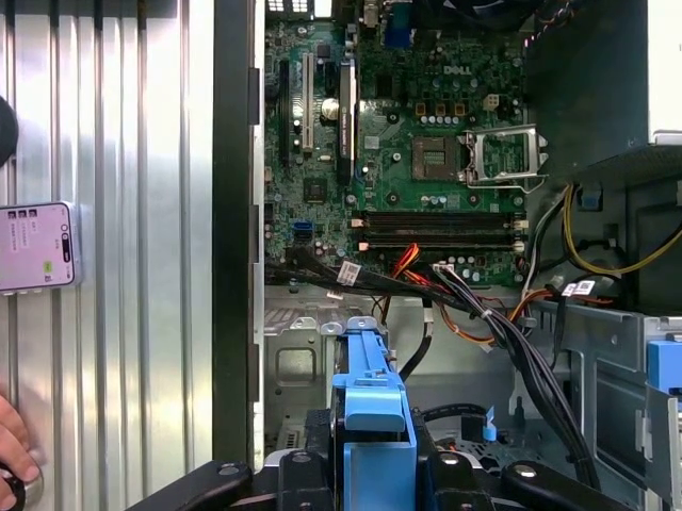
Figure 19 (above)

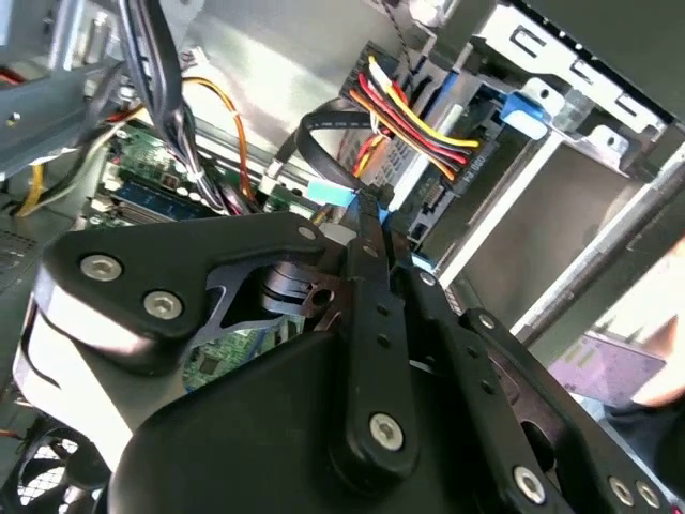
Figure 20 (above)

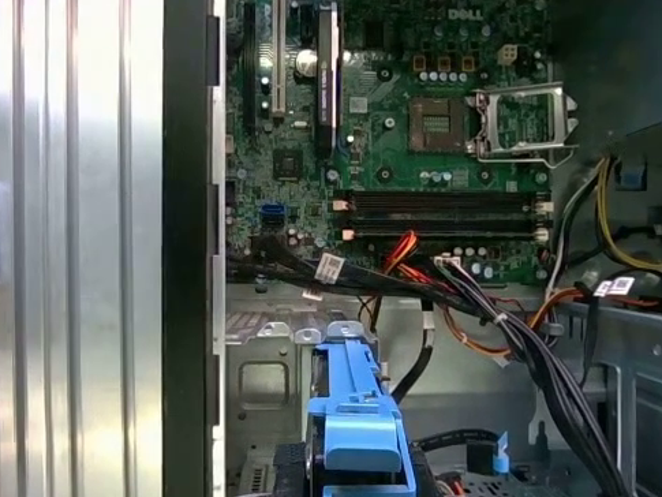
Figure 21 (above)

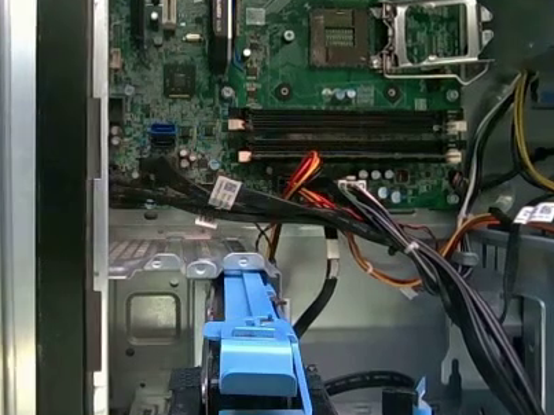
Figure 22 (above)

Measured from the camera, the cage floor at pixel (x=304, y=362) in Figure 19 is 39.6 cm away.
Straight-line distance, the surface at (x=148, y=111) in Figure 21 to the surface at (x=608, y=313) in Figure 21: 34.3 cm.
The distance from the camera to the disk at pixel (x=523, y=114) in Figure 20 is 15.0 cm.
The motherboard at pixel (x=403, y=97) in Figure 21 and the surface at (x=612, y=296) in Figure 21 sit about 19.7 cm from each other.
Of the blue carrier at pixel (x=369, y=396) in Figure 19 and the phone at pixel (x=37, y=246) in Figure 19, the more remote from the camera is the phone.
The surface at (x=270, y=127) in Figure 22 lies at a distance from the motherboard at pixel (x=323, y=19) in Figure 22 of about 8.4 cm.
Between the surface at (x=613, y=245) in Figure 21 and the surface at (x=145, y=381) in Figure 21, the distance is 35.1 cm.
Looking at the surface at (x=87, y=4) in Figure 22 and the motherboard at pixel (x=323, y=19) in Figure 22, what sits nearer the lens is the surface at (x=87, y=4) in Figure 22.
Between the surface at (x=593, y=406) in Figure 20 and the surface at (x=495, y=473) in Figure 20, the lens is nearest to the surface at (x=495, y=473) in Figure 20.
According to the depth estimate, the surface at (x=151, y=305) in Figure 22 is 37.6 cm from the camera.
